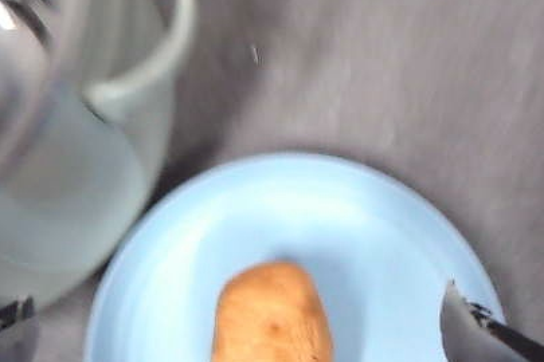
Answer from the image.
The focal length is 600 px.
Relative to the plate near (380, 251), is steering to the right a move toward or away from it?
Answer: toward
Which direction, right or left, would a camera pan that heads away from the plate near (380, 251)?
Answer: left
